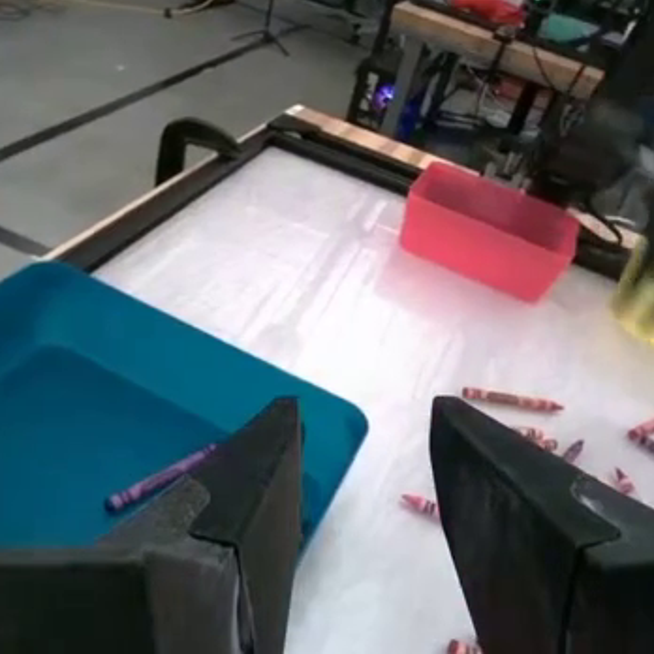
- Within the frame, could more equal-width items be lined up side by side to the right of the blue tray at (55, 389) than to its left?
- yes
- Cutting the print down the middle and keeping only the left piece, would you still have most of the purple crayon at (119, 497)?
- yes
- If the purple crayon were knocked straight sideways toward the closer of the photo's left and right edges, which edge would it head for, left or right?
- left
